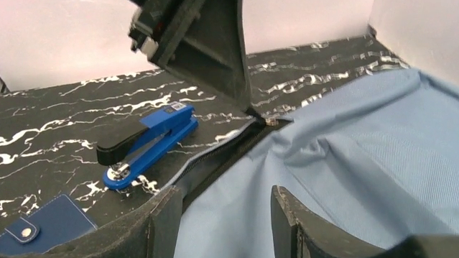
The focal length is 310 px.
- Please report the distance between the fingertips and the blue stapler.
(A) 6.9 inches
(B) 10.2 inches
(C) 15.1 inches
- (B)
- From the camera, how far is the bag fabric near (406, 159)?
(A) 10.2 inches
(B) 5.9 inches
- (A)
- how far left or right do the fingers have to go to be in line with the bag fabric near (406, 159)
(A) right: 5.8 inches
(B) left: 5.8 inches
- (A)
